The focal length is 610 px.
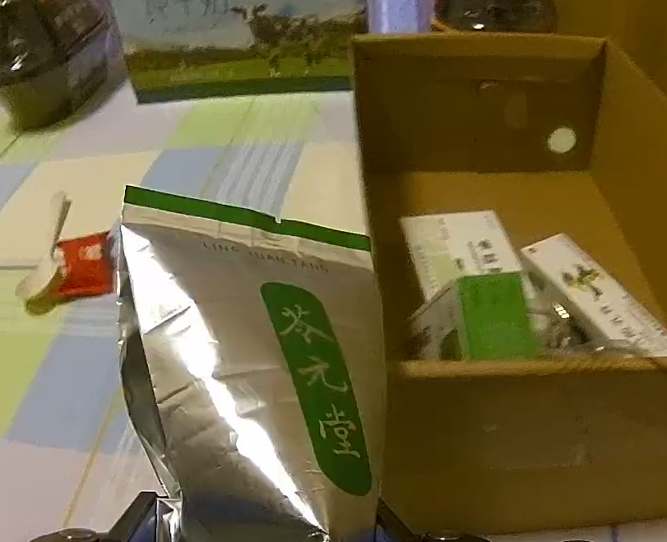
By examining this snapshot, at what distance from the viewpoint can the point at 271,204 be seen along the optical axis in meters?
0.52

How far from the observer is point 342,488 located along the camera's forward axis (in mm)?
110

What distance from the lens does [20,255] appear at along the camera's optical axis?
1.623ft

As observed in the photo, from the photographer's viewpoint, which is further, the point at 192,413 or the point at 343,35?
the point at 343,35

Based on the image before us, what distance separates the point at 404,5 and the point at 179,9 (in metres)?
1.04

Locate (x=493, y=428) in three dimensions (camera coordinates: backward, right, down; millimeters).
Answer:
(-223, 62, 58)

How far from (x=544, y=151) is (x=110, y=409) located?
407 mm

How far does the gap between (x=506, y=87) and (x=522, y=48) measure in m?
0.04

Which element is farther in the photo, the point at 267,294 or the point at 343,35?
the point at 343,35

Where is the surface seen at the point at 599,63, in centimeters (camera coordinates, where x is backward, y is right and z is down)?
(-45.3, 21.9, -17.4)

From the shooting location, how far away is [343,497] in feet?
0.36

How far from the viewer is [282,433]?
0.369 ft

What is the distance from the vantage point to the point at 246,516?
0.352 feet

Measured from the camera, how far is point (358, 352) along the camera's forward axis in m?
0.14

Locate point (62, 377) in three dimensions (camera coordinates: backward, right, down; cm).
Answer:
(-38.3, -18.2, 6.9)

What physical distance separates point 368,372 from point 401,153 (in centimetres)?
40.7

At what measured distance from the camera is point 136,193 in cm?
14.6

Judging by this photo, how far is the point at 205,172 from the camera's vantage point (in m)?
0.56

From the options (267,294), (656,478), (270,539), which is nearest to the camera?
(270,539)

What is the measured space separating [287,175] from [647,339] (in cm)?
33.4

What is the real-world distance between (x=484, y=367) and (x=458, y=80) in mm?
330

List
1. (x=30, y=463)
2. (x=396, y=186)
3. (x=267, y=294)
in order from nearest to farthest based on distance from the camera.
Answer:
(x=267, y=294), (x=30, y=463), (x=396, y=186)

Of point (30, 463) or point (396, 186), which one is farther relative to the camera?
point (396, 186)
